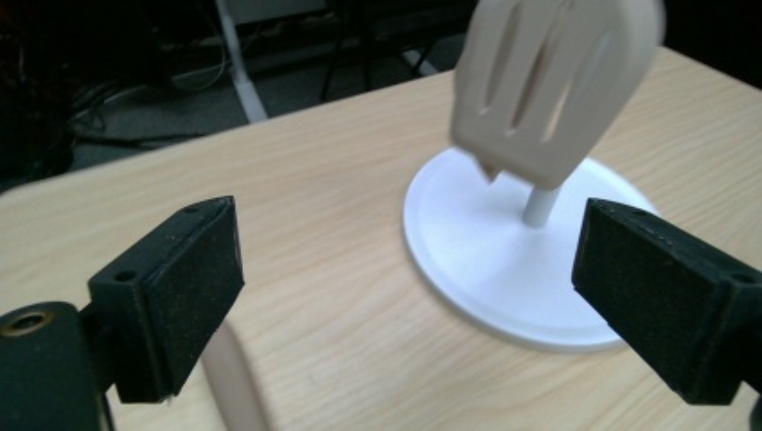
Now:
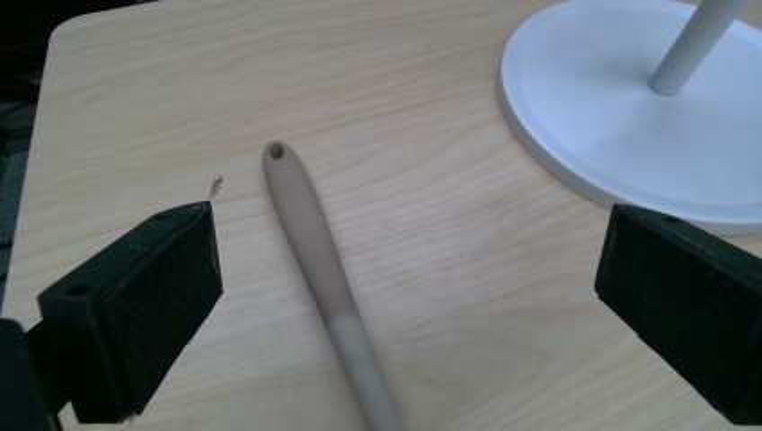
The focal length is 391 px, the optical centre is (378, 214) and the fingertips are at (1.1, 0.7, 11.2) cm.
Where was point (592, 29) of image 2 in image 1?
[474, 171]
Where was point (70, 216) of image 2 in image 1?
out of view
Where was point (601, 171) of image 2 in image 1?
[486, 304]
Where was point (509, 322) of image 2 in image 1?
out of view
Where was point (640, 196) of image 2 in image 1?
[520, 326]
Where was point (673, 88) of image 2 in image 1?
[539, 223]
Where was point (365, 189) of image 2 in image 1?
[292, 346]
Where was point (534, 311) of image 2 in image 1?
out of view
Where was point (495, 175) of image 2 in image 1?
[404, 317]
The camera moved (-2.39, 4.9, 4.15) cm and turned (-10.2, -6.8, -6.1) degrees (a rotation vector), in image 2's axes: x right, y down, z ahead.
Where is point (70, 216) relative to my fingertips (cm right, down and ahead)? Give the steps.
Match in image 1: out of view, so can't triangulate
Depth by eye ~ 21.8 cm
Right of the camera ~ -17.4 cm
Down from the camera ~ 0.1 cm
From the fingertips = (right, down, depth) - fingertips = (-17.4, 0.1, 21.8) - (1.1, 0.7, 11.2) = (-18.5, -0.6, 10.6) cm
Between the fingers? no
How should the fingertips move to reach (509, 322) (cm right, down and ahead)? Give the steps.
Match in image 1: out of view, so can't triangulate
Depth by eye ~ 18.4 cm
Right of the camera = (x - centre x) * depth / focal length = (509 - 378) * 18.4 / 391 = 6.2 cm
Down from the camera = (y - centre y) * depth / focal length = (322 - 214) * 18.4 / 391 = 5.1 cm
From the fingertips = (right, down, depth) - fingertips = (6.2, 5.1, 18.4) - (1.1, 0.7, 11.2) = (5.1, 4.4, 7.2) cm
Between the fingers? no
